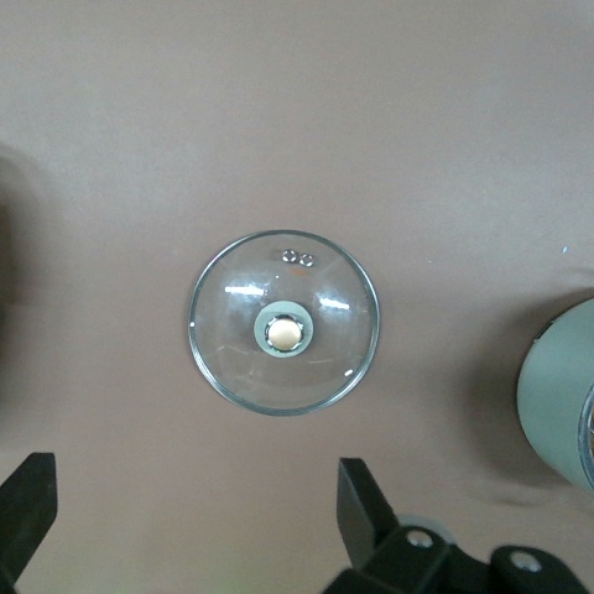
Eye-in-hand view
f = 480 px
<question>left or right of the gripper, the lid located at <282, 318>? Answer in a sentence.</question>
<answer>Pretty sure it's right.</answer>
<question>In the eye-in-hand camera, how far vertically is the lid located at <282, 318> from the gripper's approach line? Answer in a sentence.</question>
<answer>Moving 0.3 in up aligns it.</answer>
